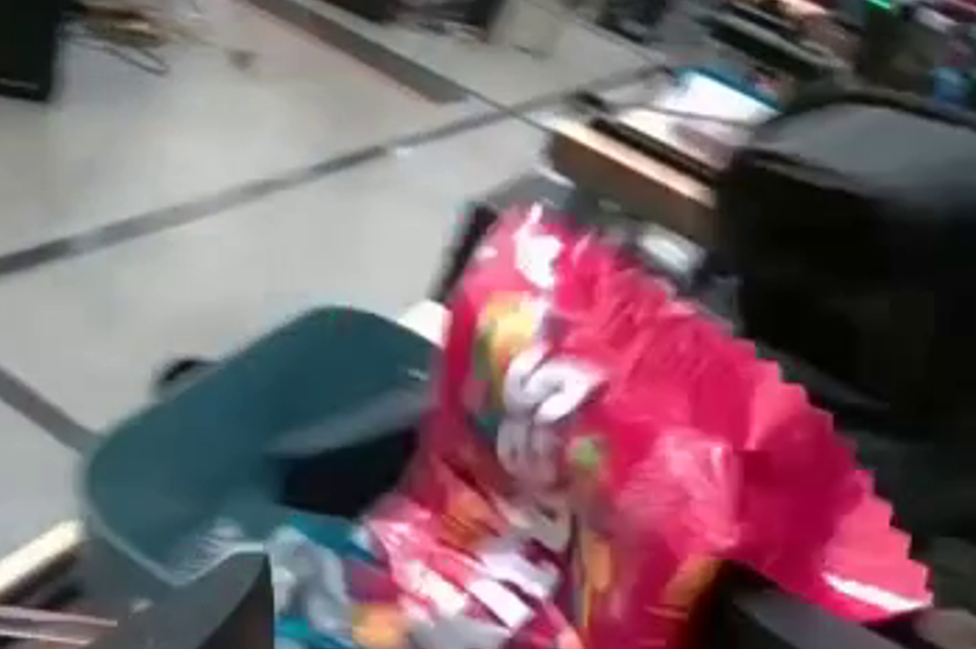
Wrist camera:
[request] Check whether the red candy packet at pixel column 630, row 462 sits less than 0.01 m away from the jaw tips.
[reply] No.
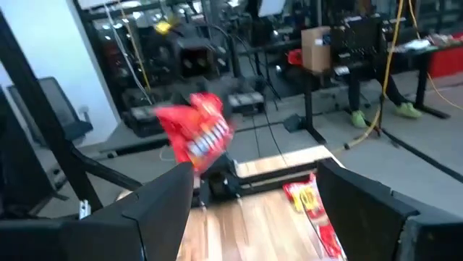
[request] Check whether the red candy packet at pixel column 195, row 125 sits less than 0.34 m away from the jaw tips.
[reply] Yes.
